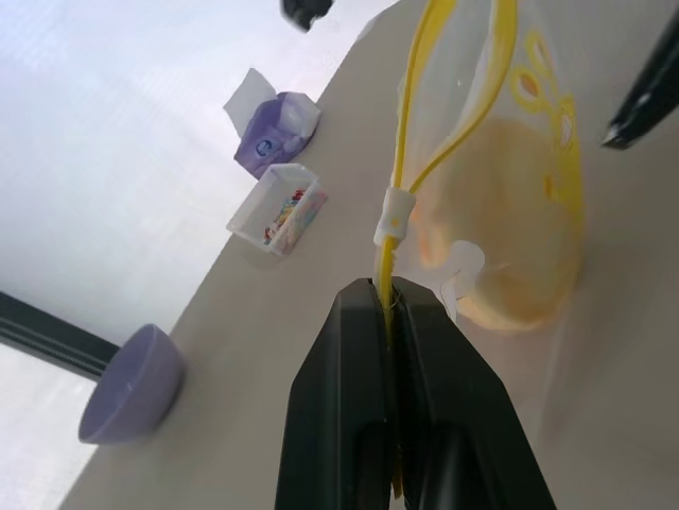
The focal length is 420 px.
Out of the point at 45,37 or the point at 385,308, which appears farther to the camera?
the point at 45,37

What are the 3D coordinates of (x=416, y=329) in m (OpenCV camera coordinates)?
(0.013, 0.012, 0.072)

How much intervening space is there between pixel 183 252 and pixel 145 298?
0.381 ft

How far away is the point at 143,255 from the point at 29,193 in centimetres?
21.7

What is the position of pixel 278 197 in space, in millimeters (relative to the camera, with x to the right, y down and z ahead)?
(-81, -82, 566)

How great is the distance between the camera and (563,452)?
0.144 meters

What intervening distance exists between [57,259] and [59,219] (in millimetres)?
74

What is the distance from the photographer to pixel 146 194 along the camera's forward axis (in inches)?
32.82

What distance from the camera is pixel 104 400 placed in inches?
20.90

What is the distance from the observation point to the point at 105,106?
0.786 metres

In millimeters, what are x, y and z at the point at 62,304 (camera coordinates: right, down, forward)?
(-514, 86, 778)

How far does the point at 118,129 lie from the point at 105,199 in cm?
13.6

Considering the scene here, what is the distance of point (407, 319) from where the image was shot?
0.245ft

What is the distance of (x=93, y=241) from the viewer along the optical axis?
31.31 inches

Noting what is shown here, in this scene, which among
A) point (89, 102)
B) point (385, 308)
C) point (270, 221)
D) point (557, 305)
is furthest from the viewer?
point (89, 102)

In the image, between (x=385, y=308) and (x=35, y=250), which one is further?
(x=35, y=250)

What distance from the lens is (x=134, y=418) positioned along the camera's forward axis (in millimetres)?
457

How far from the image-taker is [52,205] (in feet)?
2.491

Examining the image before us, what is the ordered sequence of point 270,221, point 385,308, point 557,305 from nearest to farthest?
point 385,308 < point 557,305 < point 270,221

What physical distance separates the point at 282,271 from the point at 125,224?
0.514 m

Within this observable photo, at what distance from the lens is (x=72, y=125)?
76.2cm

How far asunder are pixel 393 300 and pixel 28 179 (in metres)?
0.874

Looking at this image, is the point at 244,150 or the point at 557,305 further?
the point at 244,150
